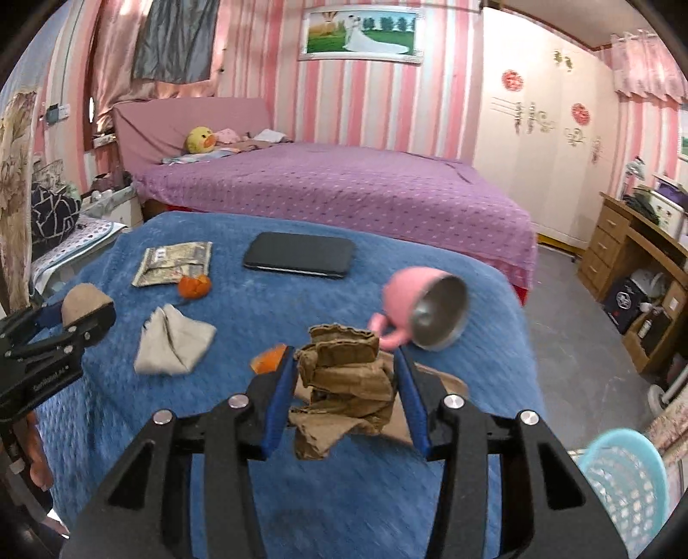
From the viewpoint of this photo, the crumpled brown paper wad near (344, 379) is 4.2 inches away.
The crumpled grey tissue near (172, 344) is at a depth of 8.4 inches.
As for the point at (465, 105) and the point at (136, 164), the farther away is the point at (465, 105).
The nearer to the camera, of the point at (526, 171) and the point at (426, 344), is the point at (426, 344).
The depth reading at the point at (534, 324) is 41.9 inches.
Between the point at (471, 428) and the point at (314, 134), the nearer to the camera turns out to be the point at (471, 428).
